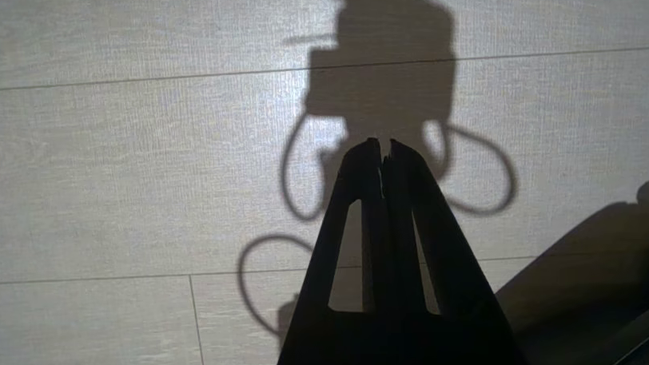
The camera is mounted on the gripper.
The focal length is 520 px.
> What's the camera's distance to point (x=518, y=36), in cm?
Approx. 46.2 cm
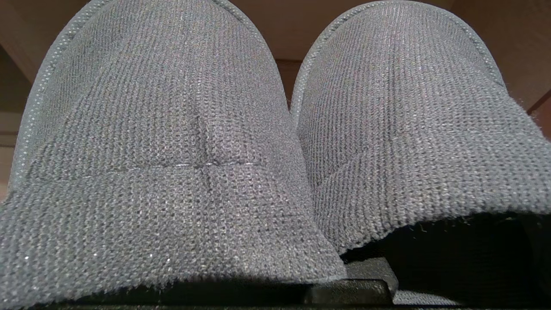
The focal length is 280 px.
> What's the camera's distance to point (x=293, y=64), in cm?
Approx. 107.8 cm
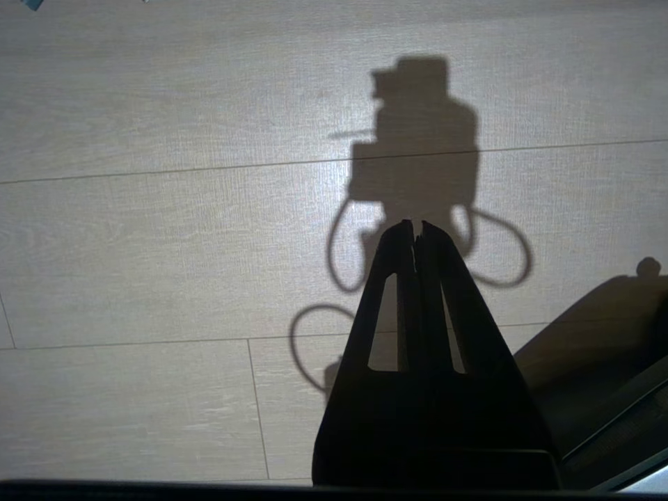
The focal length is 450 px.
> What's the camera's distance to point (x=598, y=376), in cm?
Approx. 49.2 cm
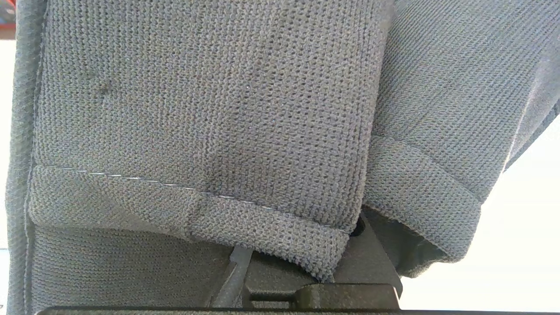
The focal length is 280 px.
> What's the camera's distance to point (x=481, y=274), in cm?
Approx. 62.6 cm
